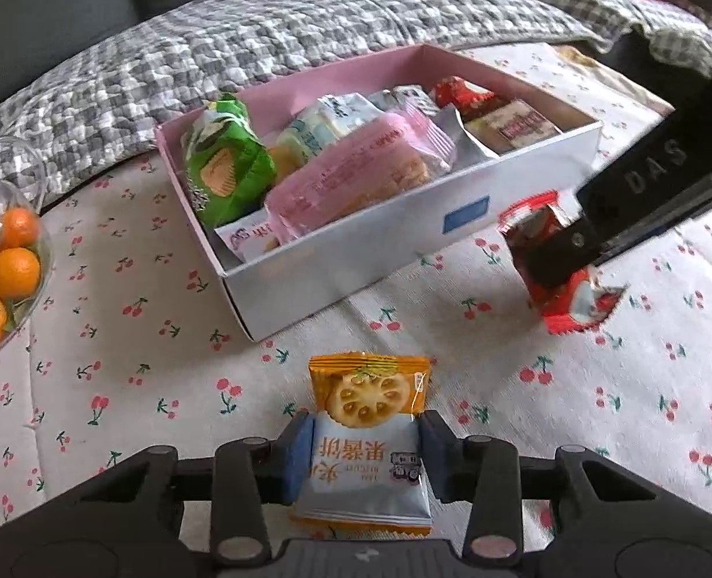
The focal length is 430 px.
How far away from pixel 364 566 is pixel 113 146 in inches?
14.16

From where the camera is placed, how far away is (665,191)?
8.4 centimetres

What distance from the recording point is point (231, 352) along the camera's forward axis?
0.660 ft

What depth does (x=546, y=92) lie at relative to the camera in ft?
0.860

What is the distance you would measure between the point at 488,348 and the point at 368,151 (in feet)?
0.334

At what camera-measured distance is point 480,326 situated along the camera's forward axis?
19.1cm

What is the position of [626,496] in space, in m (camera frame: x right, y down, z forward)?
(0.055, 0.041, 0.067)

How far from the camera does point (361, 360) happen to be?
0.162m

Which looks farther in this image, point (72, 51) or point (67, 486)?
point (72, 51)

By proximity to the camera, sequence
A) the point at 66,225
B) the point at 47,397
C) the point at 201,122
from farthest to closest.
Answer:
1. the point at 66,225
2. the point at 201,122
3. the point at 47,397

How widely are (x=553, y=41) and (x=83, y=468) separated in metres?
0.630

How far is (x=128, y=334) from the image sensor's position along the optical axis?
21.7 centimetres

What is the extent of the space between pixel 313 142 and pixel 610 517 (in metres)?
0.234

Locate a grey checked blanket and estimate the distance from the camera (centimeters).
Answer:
(254, 34), 35.5 centimeters

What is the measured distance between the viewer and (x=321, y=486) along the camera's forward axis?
0.124 m

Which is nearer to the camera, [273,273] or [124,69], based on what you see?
[273,273]

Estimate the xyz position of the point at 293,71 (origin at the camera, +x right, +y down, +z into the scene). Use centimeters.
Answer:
(-5.6, -19.6, 34.8)

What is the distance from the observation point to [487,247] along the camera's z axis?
223 mm
